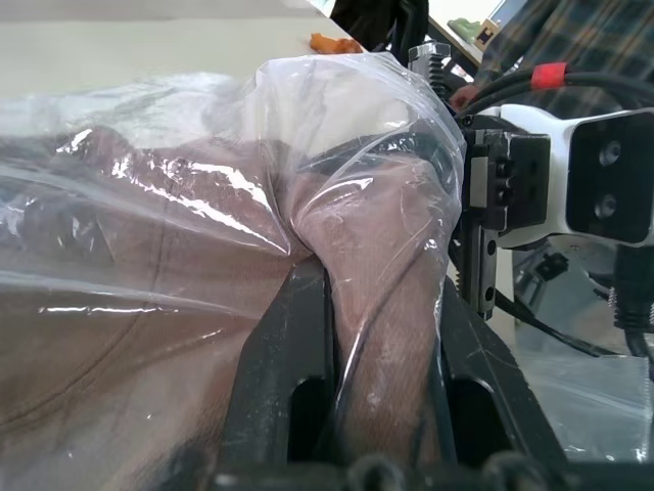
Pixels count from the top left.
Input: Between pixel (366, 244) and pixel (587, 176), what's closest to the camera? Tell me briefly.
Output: Pixel (366, 244) is in front.
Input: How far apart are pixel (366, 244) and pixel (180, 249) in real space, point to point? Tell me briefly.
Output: Close to 2.3 inches.
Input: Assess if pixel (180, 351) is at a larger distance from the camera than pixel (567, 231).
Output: no
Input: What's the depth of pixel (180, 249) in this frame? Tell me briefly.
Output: Roughly 4.3 inches.
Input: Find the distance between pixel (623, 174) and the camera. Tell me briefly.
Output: Estimated at 5.5 inches.
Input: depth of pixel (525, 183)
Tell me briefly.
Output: Approximately 6.2 inches.
